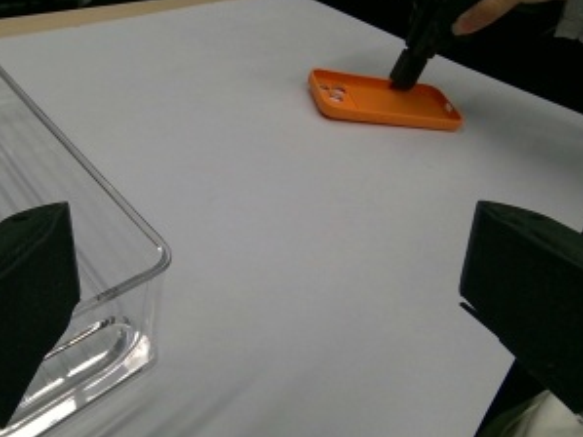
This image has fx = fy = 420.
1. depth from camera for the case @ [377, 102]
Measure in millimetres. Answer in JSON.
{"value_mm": 454}
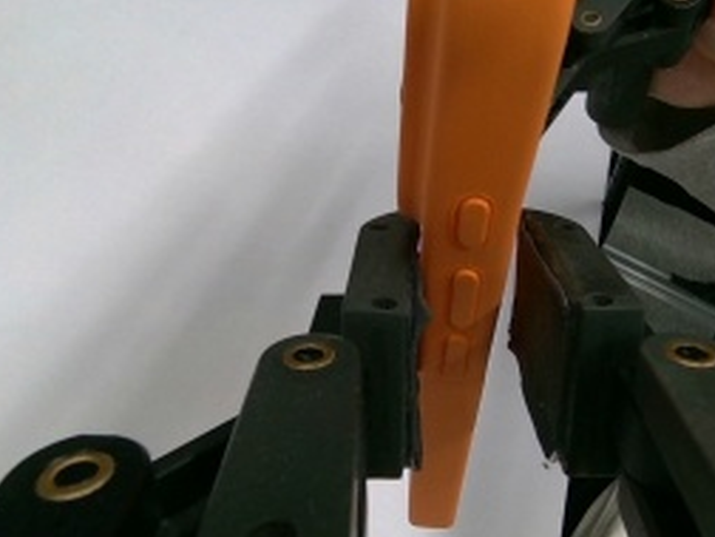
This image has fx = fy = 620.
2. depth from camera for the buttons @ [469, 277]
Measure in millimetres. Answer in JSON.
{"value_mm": 96}
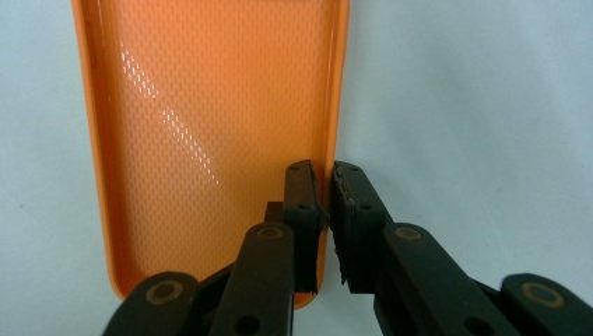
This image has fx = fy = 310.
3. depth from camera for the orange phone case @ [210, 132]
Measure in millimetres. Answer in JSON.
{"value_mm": 86}
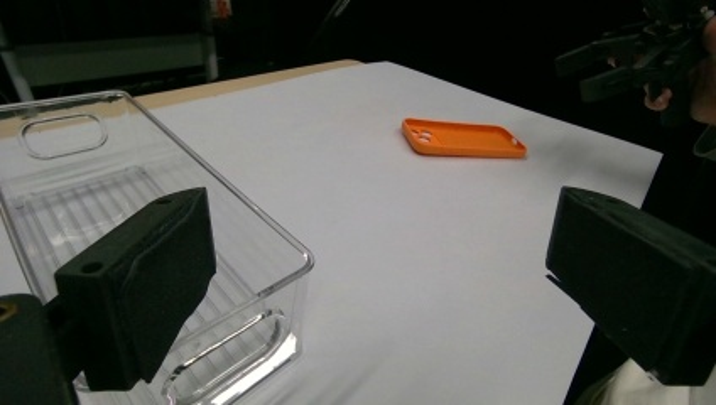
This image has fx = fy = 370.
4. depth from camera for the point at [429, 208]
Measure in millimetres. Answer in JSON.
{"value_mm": 350}
